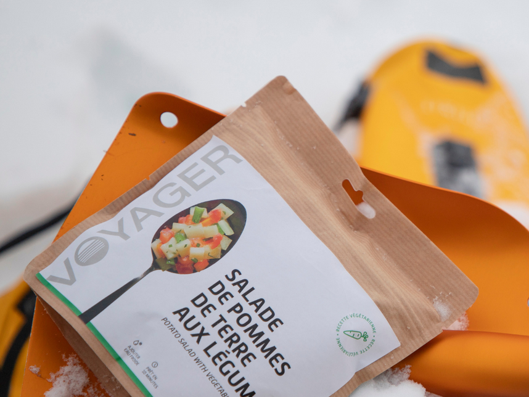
Query: What distance separates the kraft paper packaging from the camera?
Result: It's 0.348 metres away.
